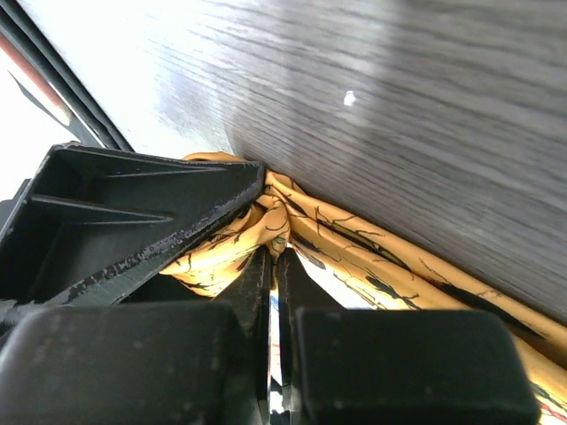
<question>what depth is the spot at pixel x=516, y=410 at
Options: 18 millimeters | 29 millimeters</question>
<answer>29 millimeters</answer>
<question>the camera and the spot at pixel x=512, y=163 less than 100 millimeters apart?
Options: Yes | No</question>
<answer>Yes</answer>
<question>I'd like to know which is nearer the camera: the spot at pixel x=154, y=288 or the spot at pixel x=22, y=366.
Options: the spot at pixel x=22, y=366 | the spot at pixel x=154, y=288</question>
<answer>the spot at pixel x=22, y=366</answer>
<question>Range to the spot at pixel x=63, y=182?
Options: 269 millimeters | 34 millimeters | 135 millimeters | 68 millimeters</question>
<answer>135 millimeters</answer>
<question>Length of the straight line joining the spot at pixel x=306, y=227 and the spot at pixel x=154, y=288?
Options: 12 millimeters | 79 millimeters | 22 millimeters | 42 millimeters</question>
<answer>79 millimeters</answer>
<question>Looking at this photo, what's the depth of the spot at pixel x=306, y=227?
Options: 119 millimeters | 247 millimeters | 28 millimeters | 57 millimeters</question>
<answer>119 millimeters</answer>
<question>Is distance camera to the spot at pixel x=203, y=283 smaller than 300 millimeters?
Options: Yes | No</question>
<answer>Yes</answer>
